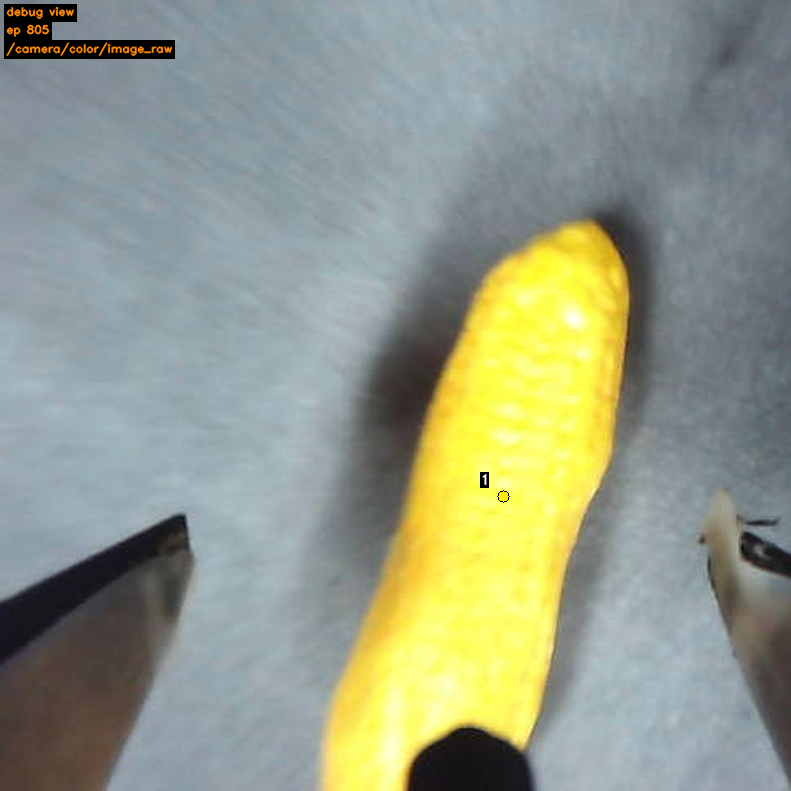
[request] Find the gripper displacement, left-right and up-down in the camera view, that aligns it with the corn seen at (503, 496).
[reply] right 9 mm, up 3 mm
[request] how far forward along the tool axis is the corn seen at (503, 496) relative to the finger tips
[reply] ~8 mm
